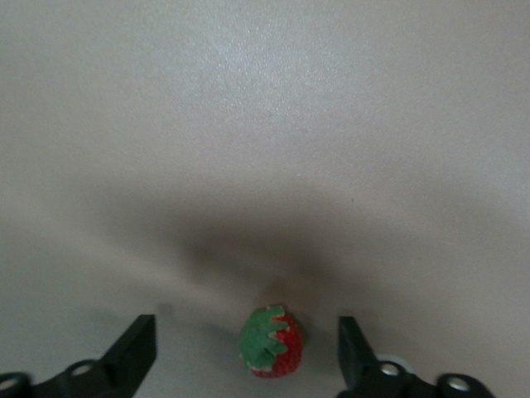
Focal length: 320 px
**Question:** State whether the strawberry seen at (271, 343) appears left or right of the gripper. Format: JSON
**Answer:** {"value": "right"}

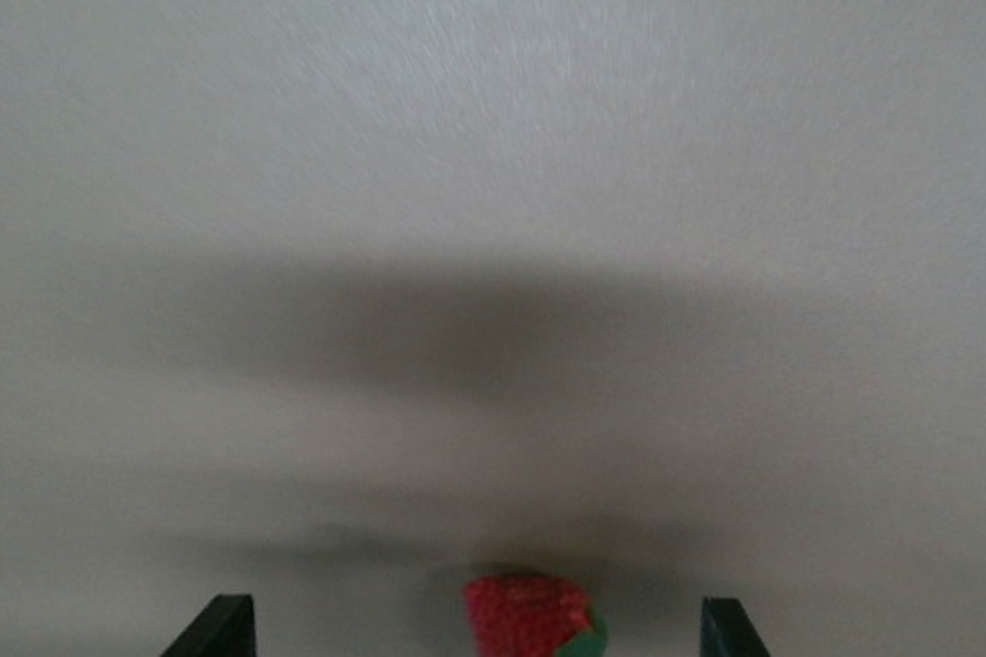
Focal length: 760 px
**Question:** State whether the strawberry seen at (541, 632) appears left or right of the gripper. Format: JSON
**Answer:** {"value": "right"}

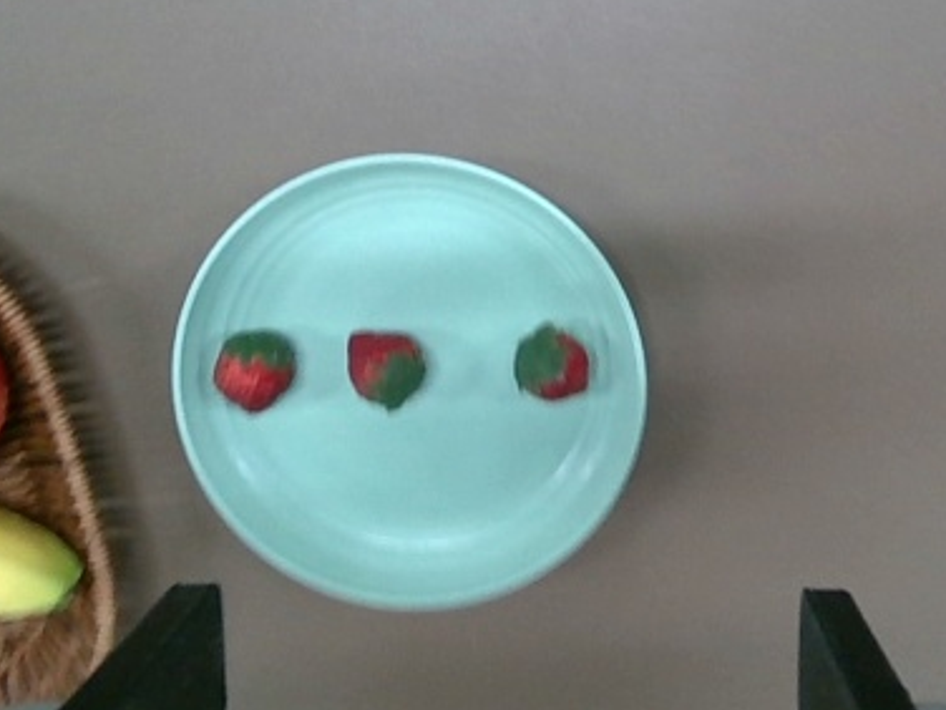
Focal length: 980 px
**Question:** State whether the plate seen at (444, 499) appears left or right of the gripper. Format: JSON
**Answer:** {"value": "left"}

